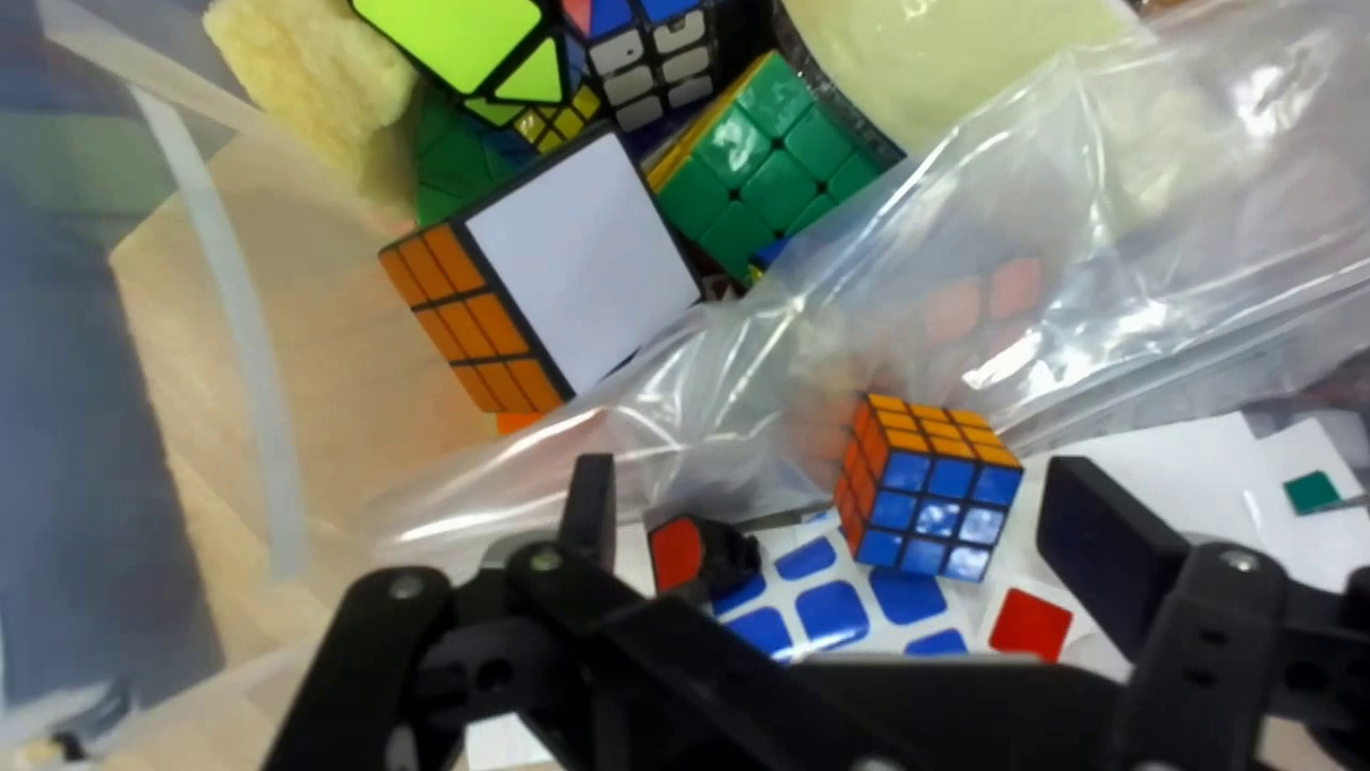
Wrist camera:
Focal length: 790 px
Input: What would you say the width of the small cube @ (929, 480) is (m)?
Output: 0.04 meters
